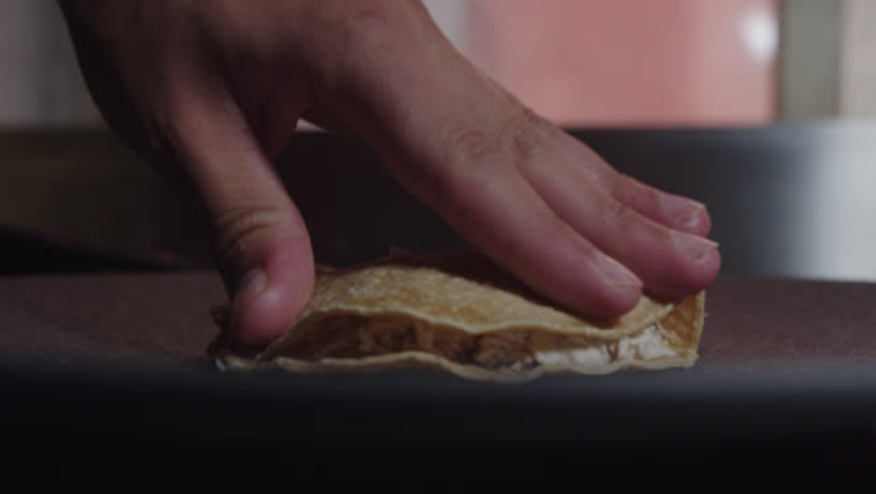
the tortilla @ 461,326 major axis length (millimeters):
130
